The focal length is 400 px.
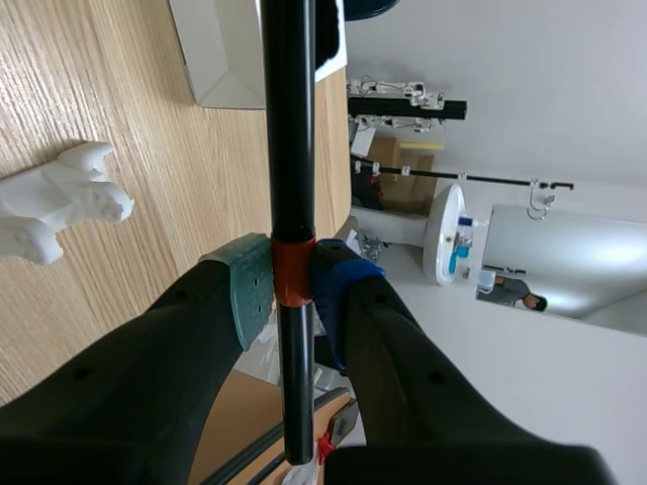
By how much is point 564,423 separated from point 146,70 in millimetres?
2400

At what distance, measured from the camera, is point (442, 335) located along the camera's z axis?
232.6 cm

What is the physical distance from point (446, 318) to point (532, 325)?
462 mm

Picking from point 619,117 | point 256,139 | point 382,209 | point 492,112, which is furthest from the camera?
point 382,209

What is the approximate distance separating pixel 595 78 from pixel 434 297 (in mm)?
1374

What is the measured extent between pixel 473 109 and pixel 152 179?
1.974 meters

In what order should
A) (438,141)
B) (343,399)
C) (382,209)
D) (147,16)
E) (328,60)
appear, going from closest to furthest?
(147,16) < (328,60) < (343,399) < (438,141) < (382,209)

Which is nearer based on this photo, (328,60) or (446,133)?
(328,60)

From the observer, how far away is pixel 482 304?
228.9 cm

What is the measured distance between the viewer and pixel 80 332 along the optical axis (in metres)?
0.278

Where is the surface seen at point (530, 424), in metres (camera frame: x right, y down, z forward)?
(1.044, 0.965, 2.035)

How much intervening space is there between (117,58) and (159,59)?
36mm

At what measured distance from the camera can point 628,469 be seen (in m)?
1.837

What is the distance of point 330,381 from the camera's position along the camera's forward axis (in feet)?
7.435

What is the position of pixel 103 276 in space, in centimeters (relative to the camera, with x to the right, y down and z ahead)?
(-16.5, 2.7, 28.7)

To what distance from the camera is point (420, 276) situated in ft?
8.092

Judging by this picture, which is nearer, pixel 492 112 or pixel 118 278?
pixel 118 278

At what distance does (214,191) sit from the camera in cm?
38.1

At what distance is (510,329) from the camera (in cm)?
220.1

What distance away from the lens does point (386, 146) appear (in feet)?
7.619

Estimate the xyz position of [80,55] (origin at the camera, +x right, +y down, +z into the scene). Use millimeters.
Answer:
(-156, -115, 243)

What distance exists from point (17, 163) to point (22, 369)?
12.9 centimetres

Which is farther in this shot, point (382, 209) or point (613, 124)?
point (382, 209)
